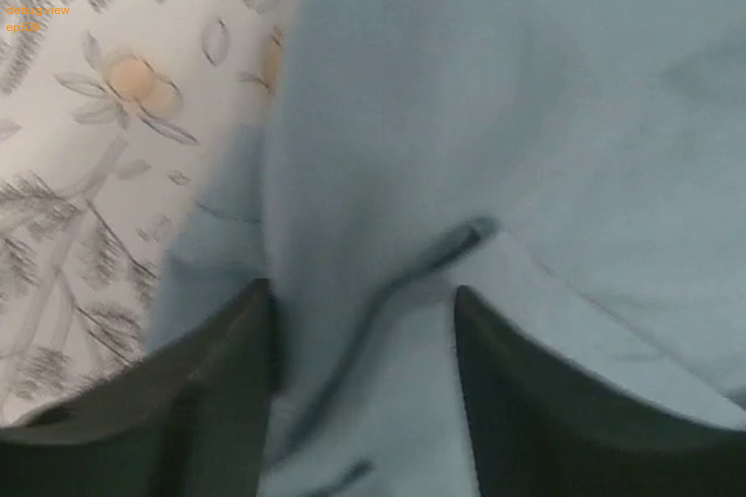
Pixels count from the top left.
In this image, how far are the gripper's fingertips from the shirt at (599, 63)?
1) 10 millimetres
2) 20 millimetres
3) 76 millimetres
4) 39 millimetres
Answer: 3) 76 millimetres
